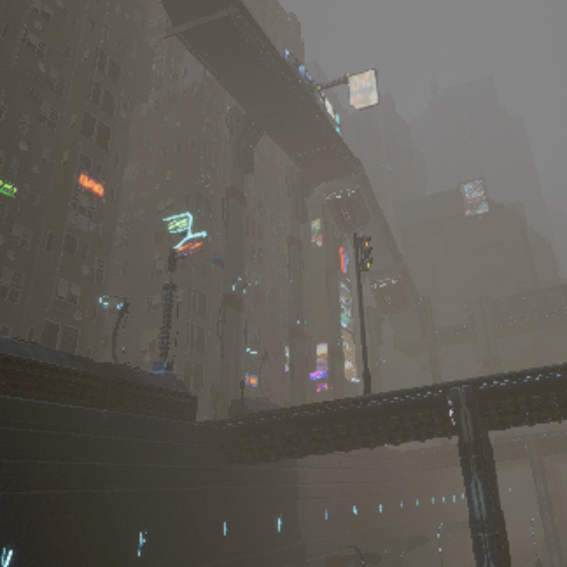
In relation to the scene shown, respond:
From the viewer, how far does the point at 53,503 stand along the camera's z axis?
869 inches

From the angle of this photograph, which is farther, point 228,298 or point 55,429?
point 228,298

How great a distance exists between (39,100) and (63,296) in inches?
486

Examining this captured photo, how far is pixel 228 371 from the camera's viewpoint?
41034 mm

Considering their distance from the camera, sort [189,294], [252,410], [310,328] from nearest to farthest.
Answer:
[252,410]
[189,294]
[310,328]

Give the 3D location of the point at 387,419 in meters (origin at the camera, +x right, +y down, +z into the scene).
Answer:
(5.12, 6.21, 27.05)

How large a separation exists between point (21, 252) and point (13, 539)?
786 inches

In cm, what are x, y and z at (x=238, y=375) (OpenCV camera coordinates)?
(-267, 612, 4217)

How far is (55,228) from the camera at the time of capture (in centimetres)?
3764

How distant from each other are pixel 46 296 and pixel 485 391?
2535 centimetres

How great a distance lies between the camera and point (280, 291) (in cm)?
6630

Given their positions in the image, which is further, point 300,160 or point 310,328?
point 310,328

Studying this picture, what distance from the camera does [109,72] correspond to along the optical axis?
43816 millimetres

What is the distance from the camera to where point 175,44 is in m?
59.0

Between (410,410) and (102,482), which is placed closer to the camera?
(102,482)

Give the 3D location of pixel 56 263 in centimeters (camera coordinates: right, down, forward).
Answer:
(-1309, -160, 3687)

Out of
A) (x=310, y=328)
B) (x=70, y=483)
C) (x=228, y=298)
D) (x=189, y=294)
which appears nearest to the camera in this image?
(x=70, y=483)

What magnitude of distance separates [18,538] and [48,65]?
95.5 feet

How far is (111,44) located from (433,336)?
155 ft

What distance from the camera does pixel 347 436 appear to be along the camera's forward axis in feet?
92.0

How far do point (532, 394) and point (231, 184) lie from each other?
96.6ft

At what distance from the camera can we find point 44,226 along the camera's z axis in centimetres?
3761

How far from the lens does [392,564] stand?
4846 cm
